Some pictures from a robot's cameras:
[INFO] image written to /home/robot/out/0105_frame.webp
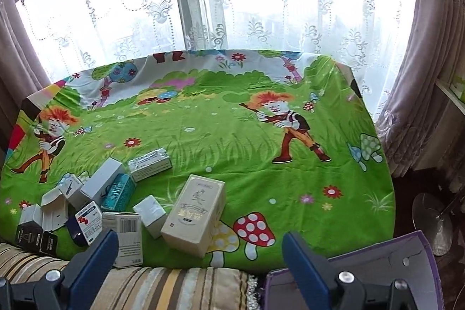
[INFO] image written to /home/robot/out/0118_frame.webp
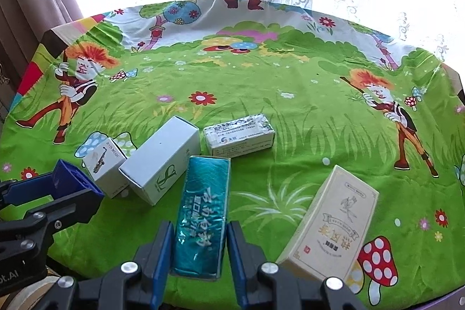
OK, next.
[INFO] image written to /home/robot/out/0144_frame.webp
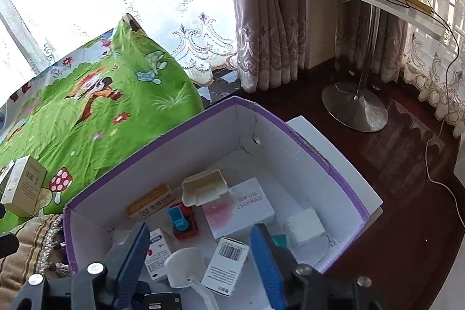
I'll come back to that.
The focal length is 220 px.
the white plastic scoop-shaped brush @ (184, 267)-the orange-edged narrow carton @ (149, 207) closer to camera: white plastic scoop-shaped brush
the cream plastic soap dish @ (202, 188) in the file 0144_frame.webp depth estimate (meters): 0.31
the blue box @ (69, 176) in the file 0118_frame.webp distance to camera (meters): 0.14
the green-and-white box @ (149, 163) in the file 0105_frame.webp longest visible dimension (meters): 0.07
